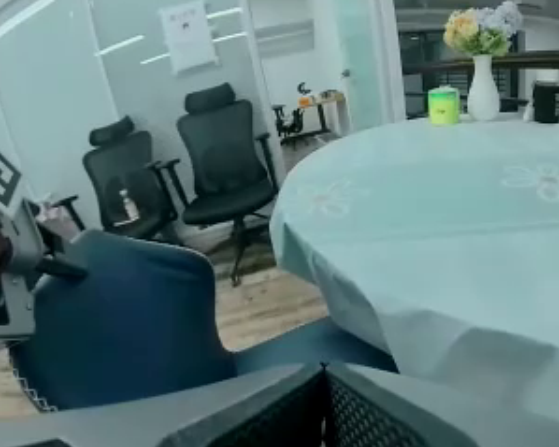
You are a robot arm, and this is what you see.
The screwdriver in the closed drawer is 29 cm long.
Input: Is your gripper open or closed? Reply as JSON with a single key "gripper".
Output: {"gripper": "closed"}
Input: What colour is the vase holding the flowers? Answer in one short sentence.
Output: The vase is white.
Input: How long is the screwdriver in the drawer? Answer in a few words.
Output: 29 cm long.
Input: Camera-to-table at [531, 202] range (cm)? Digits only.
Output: 27.2
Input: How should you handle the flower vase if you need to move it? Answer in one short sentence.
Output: Grip it gently around the body and keep it upright so that it doesn't tip over or break.
